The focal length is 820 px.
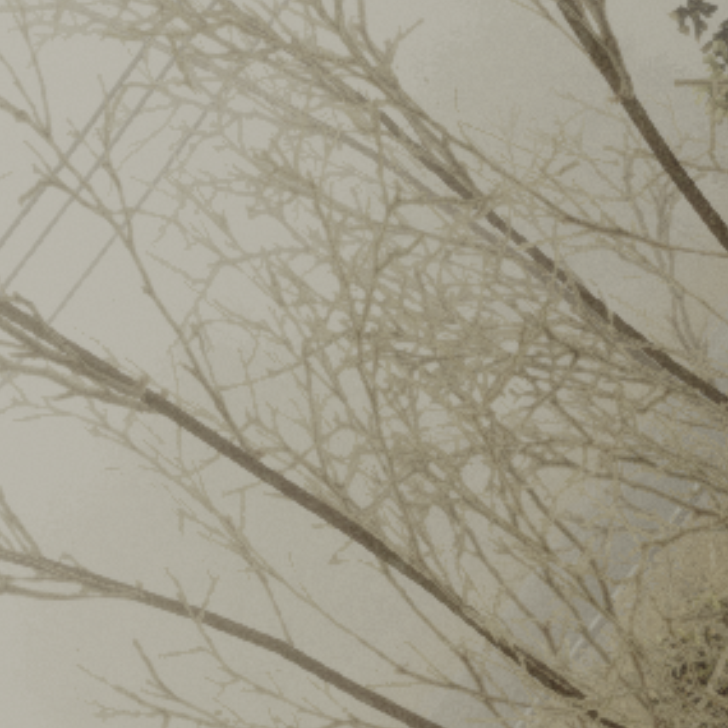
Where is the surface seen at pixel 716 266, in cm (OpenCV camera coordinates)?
(1176, -335, 2684)

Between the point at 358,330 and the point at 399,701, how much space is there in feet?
91.5

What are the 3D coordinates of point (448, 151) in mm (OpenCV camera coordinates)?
(581, -1475, 5485)

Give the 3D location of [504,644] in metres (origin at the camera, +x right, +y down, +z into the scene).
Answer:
(0.80, 1.57, 4.79)

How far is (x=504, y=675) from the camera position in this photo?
19.4 m

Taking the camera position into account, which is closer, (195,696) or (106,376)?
(106,376)

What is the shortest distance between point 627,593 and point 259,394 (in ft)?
78.4

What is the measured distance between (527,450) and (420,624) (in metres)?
32.6

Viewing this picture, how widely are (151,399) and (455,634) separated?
24.5 m

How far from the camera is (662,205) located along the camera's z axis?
985cm

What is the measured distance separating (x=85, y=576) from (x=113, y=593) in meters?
0.30

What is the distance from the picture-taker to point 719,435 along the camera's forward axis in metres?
16.6

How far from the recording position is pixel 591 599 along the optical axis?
12.4ft

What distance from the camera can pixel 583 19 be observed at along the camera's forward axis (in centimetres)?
384
